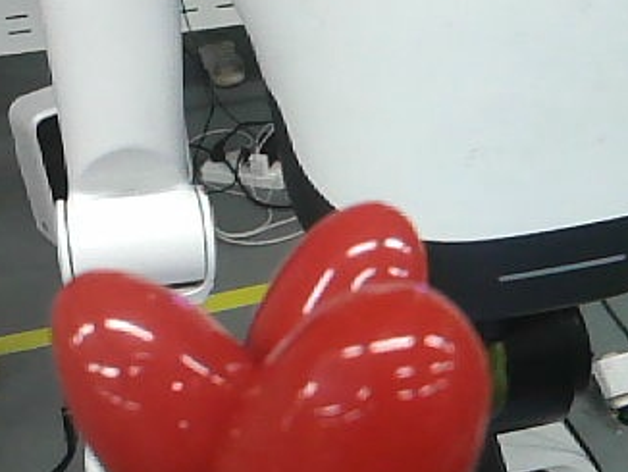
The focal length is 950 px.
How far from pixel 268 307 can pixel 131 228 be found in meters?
0.49

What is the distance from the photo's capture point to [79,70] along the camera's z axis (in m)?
0.54

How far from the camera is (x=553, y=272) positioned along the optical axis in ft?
1.81

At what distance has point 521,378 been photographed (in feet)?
2.26

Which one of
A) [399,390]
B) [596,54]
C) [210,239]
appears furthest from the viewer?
[210,239]

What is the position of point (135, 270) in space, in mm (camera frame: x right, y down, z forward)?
(-112, 22, 589)

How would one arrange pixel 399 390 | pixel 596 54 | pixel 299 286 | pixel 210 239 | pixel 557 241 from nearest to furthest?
pixel 399 390 < pixel 299 286 < pixel 596 54 < pixel 557 241 < pixel 210 239

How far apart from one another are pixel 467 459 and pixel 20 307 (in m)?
2.03

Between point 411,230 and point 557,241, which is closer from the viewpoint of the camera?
point 411,230

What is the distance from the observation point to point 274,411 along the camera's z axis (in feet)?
0.26

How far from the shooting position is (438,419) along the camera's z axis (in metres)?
0.08

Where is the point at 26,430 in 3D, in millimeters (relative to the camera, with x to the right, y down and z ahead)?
(-520, 351, 1682)

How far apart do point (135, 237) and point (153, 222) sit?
15 millimetres

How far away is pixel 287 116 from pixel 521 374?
270 millimetres

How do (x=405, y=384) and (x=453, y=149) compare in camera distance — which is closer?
(x=405, y=384)

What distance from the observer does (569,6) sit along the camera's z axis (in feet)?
1.54

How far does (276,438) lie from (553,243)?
48.2cm

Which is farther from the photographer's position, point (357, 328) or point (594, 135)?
point (594, 135)

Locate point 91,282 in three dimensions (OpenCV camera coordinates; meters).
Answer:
(-0.023, 0.005, 0.095)

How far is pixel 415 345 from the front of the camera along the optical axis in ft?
0.25

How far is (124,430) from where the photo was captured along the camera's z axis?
90 millimetres

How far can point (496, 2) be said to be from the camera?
46.3cm

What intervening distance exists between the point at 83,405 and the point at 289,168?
49.8 cm
